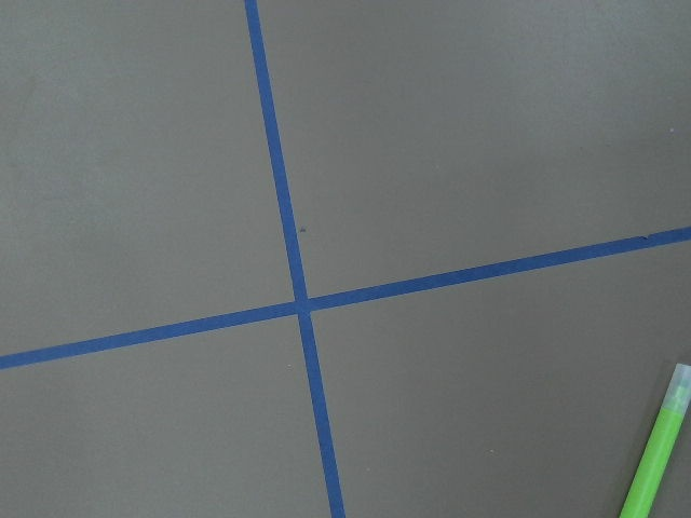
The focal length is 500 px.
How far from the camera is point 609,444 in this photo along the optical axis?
1.213 ft

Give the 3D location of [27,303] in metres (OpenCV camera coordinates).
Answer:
(-0.256, 0.034, 0.403)

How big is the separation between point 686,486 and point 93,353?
1.505 ft

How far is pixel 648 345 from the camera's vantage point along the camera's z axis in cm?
37.7

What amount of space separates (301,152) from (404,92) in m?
0.10

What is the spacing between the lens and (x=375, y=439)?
14.87 inches

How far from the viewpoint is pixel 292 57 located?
419mm

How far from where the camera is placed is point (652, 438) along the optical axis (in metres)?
0.36

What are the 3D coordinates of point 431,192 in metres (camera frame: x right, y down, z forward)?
(0.068, -0.055, 0.399)

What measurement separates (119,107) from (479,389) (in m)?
0.37

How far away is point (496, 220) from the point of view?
39.4 cm

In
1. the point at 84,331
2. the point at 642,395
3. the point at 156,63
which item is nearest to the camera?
the point at 642,395

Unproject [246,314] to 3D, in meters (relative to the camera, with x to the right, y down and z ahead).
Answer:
(-0.078, 0.042, 0.394)

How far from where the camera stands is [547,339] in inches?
15.00

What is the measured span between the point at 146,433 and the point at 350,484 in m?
0.16

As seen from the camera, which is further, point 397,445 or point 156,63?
point 156,63

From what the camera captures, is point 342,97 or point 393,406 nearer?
point 393,406

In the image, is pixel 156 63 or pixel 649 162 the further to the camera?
pixel 156 63

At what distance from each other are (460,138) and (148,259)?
0.27m

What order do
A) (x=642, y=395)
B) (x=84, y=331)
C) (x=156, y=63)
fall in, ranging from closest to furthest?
(x=642, y=395) < (x=84, y=331) < (x=156, y=63)

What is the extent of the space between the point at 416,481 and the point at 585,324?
0.17 metres

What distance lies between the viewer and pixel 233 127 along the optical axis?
413 mm

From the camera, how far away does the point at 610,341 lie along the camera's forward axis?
37.9 centimetres
